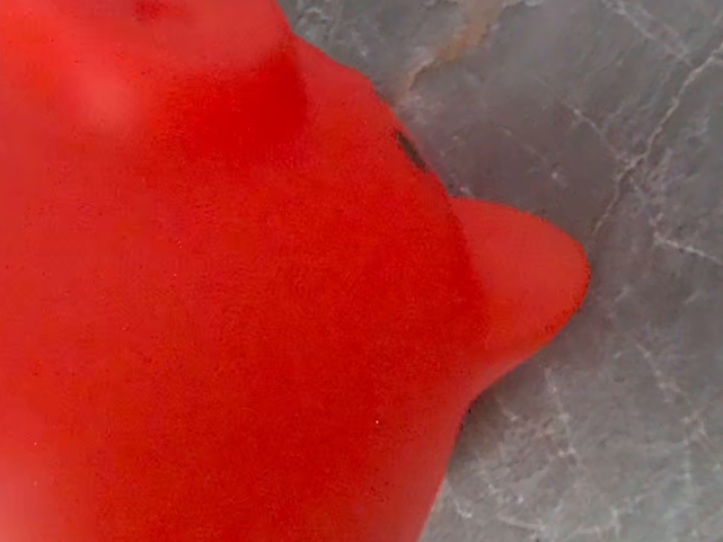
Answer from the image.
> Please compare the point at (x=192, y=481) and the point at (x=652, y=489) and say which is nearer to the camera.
It's the point at (x=192, y=481).
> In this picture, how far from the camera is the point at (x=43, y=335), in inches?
Maybe 3.4 in.
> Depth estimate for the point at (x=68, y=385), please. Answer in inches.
About 3.3 in from the camera.
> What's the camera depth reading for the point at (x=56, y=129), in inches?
Roughly 3.6 in.
